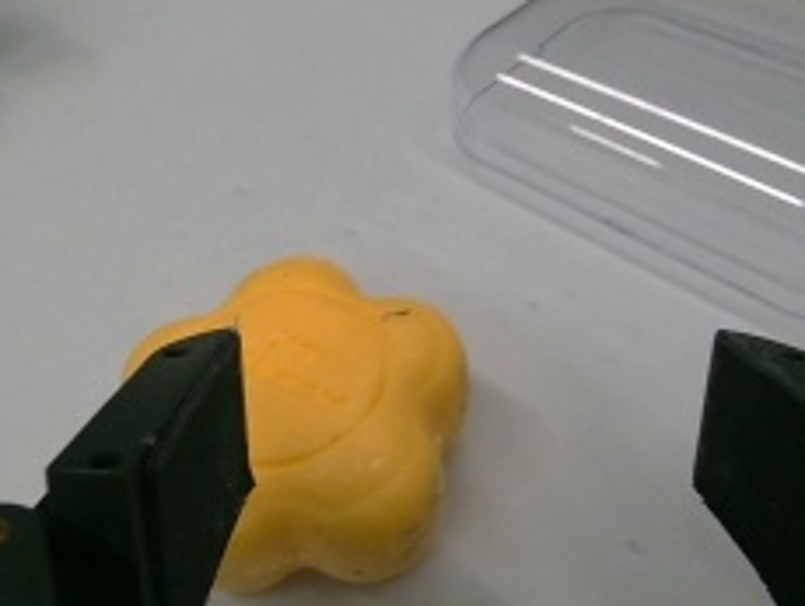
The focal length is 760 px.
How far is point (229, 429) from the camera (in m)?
0.091
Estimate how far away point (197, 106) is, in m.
0.241
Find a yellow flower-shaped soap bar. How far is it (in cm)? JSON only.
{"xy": [355, 362], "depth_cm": 13.1}
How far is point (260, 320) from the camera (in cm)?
13.8
